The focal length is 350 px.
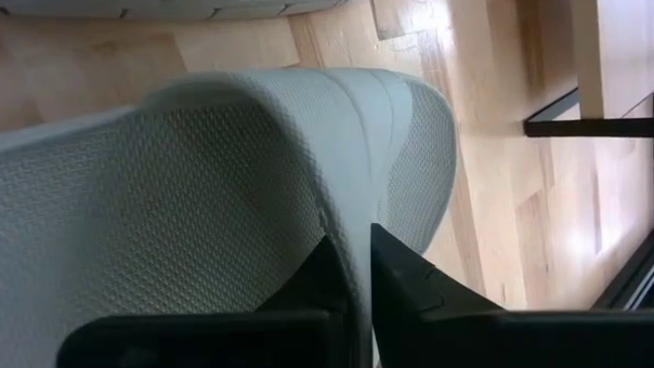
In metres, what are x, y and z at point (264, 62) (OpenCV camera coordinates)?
(-0.024, -0.047, 0.134)

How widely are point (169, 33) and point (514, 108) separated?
8.36 inches

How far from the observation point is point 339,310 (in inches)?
2.40

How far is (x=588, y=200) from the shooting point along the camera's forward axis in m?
0.312

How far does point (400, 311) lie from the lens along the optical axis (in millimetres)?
67

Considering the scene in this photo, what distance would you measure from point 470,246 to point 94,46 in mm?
215

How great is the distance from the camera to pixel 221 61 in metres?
0.124

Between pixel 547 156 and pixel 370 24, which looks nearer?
pixel 370 24

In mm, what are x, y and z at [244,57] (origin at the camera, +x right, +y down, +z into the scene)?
(-30, -46, 128)

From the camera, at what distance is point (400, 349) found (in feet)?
0.225

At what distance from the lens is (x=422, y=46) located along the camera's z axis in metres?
0.179

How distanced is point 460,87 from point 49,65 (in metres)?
0.186

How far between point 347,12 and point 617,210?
36.3 centimetres

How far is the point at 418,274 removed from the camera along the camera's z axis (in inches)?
2.81

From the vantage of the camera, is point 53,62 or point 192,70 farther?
point 192,70

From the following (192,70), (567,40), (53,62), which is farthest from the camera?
(567,40)

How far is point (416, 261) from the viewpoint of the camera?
0.077 metres

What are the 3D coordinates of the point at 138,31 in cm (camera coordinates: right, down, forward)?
(-6.0, -4.8, 11.0)

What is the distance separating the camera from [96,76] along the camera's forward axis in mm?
105

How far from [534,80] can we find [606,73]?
49 millimetres

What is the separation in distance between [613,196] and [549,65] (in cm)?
18.4

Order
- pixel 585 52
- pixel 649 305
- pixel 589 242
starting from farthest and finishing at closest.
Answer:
pixel 649 305 → pixel 589 242 → pixel 585 52

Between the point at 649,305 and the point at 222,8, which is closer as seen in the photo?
the point at 222,8
